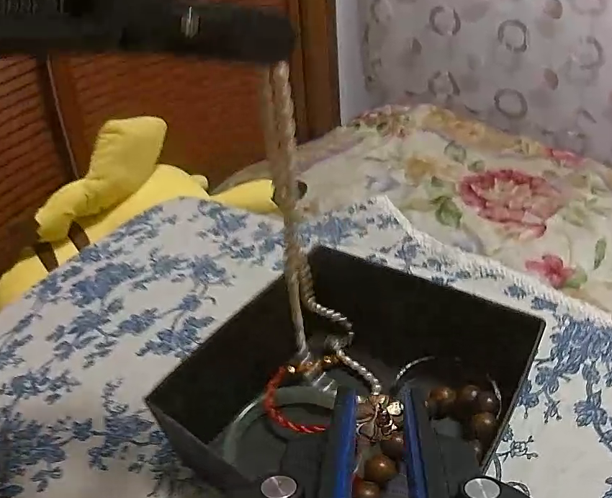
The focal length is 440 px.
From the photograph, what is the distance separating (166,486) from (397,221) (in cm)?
68.0

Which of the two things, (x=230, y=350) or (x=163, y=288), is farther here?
(x=163, y=288)

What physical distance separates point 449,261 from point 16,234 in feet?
2.20

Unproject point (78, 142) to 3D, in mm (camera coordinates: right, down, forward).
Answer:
(-463, -219, 791)

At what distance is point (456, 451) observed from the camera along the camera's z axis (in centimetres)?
8.6

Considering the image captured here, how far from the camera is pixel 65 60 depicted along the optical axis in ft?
2.33

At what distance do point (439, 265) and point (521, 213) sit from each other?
0.36 meters

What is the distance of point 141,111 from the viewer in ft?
2.94

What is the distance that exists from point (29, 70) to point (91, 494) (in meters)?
0.81

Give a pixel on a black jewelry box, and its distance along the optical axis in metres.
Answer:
(440,312), 0.209 metres

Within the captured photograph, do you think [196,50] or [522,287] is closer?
[196,50]

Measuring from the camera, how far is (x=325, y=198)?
931 mm

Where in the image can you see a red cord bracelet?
(296, 413)

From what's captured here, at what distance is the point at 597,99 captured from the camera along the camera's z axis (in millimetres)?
1500

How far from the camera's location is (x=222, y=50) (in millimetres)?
117

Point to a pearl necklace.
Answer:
(290, 211)

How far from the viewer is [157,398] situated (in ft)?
0.57

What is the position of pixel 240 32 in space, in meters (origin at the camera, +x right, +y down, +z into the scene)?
(-0.021, -0.062, 0.116)

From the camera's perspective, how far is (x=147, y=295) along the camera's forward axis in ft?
1.07

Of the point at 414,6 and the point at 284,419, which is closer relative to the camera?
the point at 284,419
